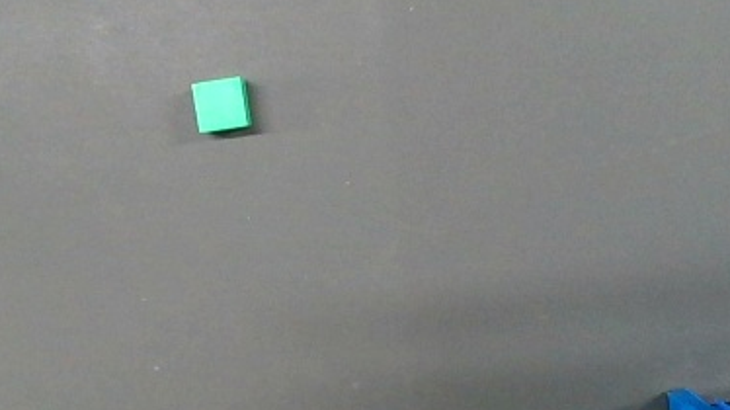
* **distance camera to the green cube near (x=221, y=100):** 546 mm.
* **true width of the green cube near (x=221, y=100):** 37 mm.
